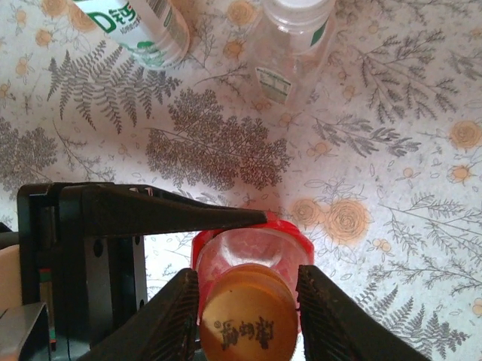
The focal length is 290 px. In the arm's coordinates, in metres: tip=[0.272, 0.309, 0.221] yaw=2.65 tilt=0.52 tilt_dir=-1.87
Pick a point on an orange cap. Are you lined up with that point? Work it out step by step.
Orange cap: pixel (247, 320)
Where the gripper would land: (248, 281)
Offset right in the image ≈ 0.000 m
Offset up in the image ≈ -0.007 m
Image right, in the arm's axes = (cos(yaw), sin(yaw)) = (cos(2.65), sin(2.65)) = (-0.882, 0.472)
Image up, in the arm's axes = (-sin(yaw), cos(yaw)) = (-0.472, -0.882)
Move = offset right · image right + offset up · image up = 0.000 · (-0.882, 0.472) + (-0.007) · (-0.472, -0.882) = (0.003, 0.006) m
Goal = tip + move = (0.272, 0.309) + (0.003, 0.006) = (0.275, 0.315) m
Distance to move = √(0.003² + 0.006²) = 0.007 m
Lined up (within 0.02 m)? 0.007 < 0.02, so yes
